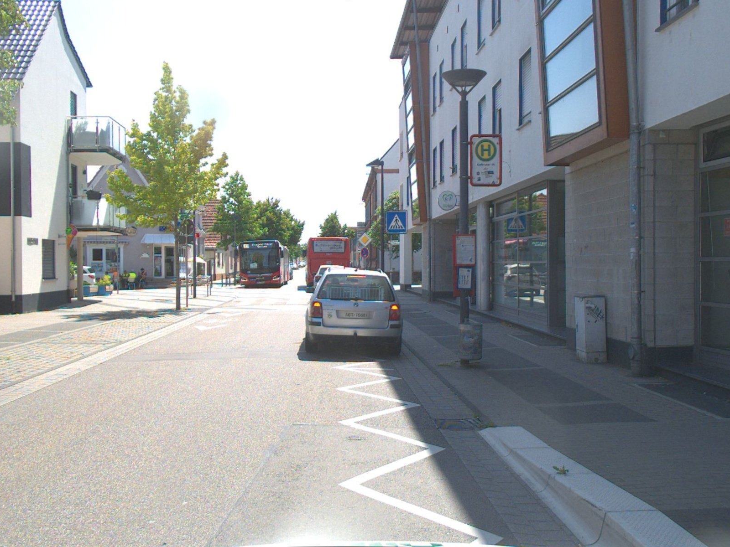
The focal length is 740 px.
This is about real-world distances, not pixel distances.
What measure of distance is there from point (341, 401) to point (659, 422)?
10.8ft

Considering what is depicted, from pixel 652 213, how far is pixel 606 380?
7.38ft

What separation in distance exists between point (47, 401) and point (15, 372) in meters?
2.95

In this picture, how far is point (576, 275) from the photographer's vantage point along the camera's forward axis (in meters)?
12.9

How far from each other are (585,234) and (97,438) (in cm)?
869

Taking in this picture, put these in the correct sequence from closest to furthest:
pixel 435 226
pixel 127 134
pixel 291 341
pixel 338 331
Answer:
pixel 338 331
pixel 291 341
pixel 127 134
pixel 435 226

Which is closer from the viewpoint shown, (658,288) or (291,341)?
(658,288)

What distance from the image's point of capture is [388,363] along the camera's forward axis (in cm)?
1169

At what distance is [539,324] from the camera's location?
633 inches

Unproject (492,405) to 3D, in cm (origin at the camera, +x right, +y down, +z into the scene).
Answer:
(140, 139, 819)

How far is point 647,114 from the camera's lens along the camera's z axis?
33.0 ft

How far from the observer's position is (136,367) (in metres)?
11.2

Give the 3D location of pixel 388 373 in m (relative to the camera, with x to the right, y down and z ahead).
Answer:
(0.33, 1.37, 10.67)

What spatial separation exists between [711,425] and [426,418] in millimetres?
2613

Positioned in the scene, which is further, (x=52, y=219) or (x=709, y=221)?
(x=52, y=219)

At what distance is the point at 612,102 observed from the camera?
33.4 feet

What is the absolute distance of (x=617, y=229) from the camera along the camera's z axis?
11088mm

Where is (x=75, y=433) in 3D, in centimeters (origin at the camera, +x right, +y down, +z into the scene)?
(-265, 140, 669)

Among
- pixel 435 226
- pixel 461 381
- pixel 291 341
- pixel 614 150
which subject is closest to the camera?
pixel 461 381

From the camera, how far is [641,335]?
10028mm

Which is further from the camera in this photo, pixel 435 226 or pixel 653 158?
pixel 435 226

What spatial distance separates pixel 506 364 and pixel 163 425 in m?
5.89

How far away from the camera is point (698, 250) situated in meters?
10.0
